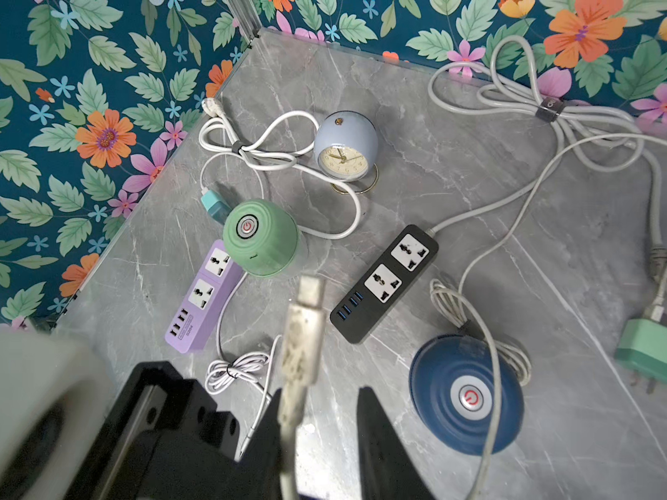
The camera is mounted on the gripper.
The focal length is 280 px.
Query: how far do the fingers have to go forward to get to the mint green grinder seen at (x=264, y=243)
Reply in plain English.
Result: To be level with the mint green grinder seen at (x=264, y=243), the gripper must still advance 22.4 cm.
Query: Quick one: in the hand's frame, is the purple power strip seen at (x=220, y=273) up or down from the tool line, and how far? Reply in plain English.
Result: The TCP, moving up or down in gripper coordinates to center on the purple power strip seen at (x=220, y=273), needs to go 13.7 cm down.
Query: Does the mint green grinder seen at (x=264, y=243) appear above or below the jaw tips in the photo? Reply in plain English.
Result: In the photo, the mint green grinder seen at (x=264, y=243) is above the jaw tips.
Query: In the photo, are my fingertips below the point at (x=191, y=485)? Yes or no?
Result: No.
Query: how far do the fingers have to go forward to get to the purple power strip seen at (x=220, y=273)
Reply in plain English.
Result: To be level with the purple power strip seen at (x=220, y=273), the gripper must still advance 29.4 cm.
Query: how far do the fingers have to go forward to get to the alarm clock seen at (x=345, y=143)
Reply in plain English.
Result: To be level with the alarm clock seen at (x=345, y=143), the gripper must still advance 30.6 cm.
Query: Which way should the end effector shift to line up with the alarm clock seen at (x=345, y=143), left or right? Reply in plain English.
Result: Aligning the TCP with the alarm clock seen at (x=345, y=143) requires a shift to the right.
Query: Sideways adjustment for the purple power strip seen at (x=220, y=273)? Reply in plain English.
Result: The TCP must translate sideways to align with the purple power strip seen at (x=220, y=273), by 14.5 cm left.
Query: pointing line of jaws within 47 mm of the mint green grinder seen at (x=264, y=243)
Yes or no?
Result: No
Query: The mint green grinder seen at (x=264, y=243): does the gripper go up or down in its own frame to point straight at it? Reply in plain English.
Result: To aim directly at the mint green grinder seen at (x=264, y=243), the end effector must shift, in its own frame, down.
